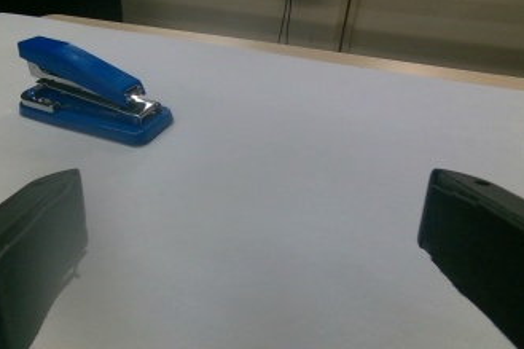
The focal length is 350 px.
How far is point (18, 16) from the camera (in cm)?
56.9
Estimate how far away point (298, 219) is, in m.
0.196
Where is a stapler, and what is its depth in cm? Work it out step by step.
Pixel: (85, 98)
Edges: (82, 131), (101, 60)
Size in pixels = √((101 - 82)² + (131 - 60)²) = 73 px
Actual size ≈ 5.7 cm
Distance from the camera = focal length × actual size / size in pixels = 350 × 5.7 / 73 = 27.3 cm
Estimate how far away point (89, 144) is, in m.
0.260
